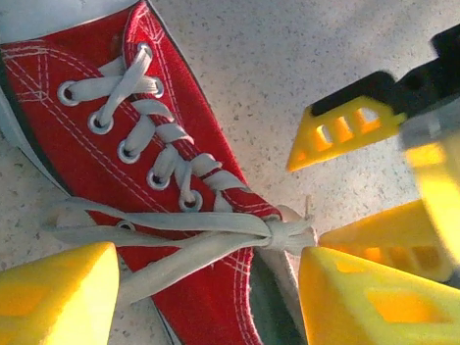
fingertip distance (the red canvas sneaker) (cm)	9
